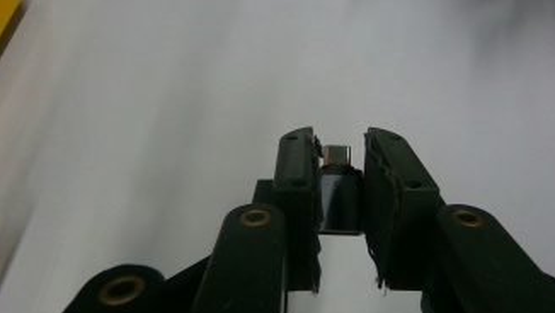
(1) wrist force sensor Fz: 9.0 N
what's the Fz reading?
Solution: 9.0 N
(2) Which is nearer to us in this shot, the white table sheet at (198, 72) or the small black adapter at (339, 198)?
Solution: small black adapter
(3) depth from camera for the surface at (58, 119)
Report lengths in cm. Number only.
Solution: 20.9
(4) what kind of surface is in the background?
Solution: plain, pale grey-white surface
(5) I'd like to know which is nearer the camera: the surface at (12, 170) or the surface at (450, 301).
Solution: surface at (450, 301)
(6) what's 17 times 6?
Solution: 102
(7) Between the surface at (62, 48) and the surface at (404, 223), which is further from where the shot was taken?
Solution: surface at (62, 48)
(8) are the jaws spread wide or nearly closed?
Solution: nearly closed
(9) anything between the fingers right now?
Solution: a small black piece with a metal tip
